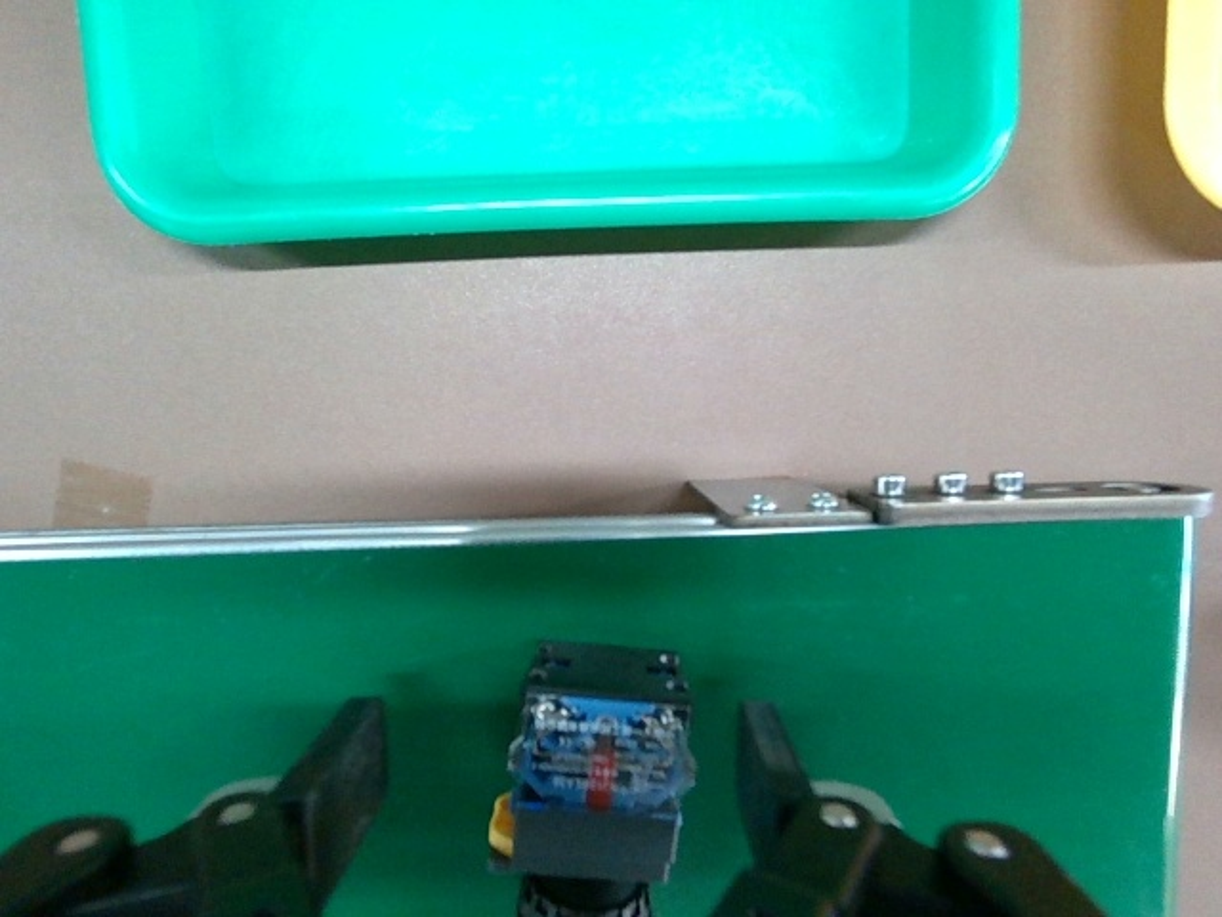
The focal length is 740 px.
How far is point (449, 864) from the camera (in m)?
0.173
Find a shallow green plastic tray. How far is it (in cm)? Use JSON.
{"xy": [270, 119], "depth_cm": 22.2}
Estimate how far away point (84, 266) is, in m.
0.227
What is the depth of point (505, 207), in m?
0.201
